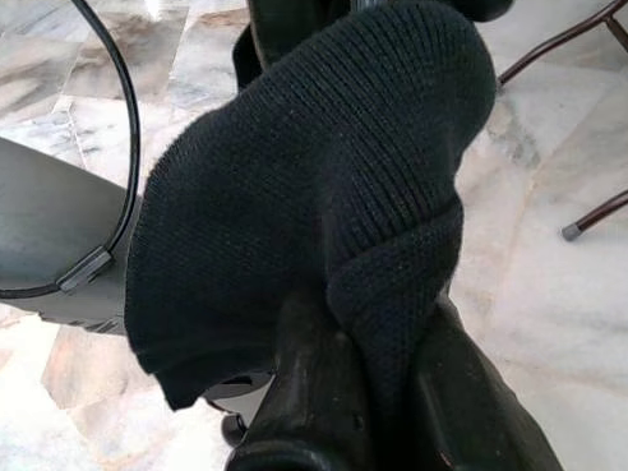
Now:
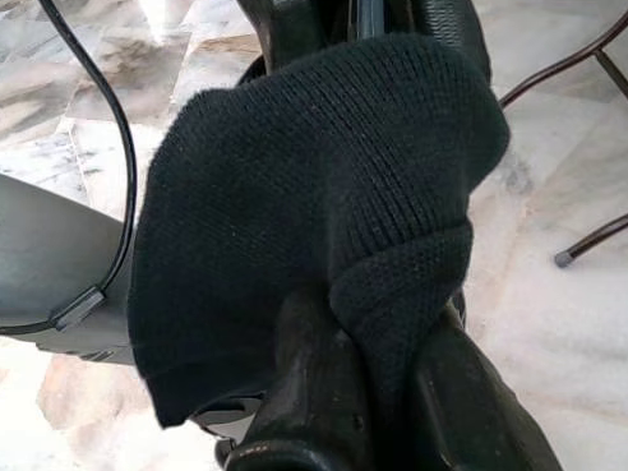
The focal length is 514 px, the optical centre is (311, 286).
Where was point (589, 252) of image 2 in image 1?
[597, 224]
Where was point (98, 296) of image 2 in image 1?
[106, 256]
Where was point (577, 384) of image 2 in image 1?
[585, 358]
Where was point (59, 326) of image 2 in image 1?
[64, 288]
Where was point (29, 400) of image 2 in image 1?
[35, 380]
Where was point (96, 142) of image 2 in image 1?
[95, 120]
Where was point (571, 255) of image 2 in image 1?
[579, 228]
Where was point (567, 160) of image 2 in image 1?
[575, 131]
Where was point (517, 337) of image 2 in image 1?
[524, 311]
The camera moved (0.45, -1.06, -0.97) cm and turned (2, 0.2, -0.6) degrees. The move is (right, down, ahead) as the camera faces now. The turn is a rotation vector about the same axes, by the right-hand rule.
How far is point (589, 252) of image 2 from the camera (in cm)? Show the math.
In image 1: (597, 224)
Lens distortion: small
Corrected for the turn = (597, 224) rotated by (-2, -0.2, 0.6) degrees = (594, 245)
Parallax in y = 245 - 252 = -7 px, too small to triangulate
Estimated depth ≈ 93.6 cm
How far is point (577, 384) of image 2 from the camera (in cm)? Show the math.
In image 1: (585, 358)
Lens distortion: small
Corrected for the turn = (585, 358) rotated by (-2, -0.2, 0.6) degrees = (583, 379)
Parallax in x = 583 - 577 = 6 px, too small to triangulate
Estimated depth ≈ 82.0 cm
